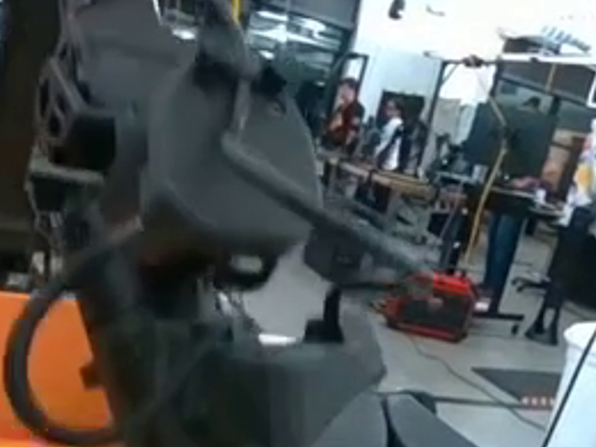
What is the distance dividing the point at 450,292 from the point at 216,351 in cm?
411.5

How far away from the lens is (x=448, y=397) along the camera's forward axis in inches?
129.54

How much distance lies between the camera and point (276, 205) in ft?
0.826

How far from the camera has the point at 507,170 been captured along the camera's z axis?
453.6 cm

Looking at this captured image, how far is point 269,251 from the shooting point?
25.1cm

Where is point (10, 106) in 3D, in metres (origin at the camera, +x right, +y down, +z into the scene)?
(-0.223, -0.089, 0.592)

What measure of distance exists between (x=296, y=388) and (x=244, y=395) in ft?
0.065

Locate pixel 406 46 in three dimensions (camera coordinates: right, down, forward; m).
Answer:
(0.789, -1.258, 5.467)

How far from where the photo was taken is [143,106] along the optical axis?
31.7cm

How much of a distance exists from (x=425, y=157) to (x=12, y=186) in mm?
4674

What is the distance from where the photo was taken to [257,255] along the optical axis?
25.5cm

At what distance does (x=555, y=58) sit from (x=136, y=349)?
18.154 ft

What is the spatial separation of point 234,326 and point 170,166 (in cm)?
7.6

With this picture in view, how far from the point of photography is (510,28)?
215.11 inches

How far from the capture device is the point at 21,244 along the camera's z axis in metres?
0.660

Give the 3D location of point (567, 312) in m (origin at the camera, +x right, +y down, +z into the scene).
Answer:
(1.834, 0.612, 4.952)

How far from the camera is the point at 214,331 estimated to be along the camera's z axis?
0.279 metres

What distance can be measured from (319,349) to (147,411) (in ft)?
0.221
